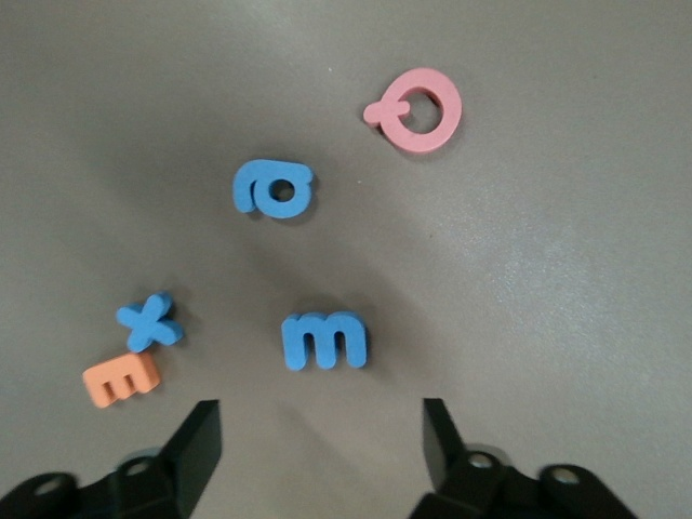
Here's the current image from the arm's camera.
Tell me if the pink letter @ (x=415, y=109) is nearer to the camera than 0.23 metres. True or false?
true
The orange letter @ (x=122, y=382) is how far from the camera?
0.195 metres
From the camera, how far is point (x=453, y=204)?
0.178 metres
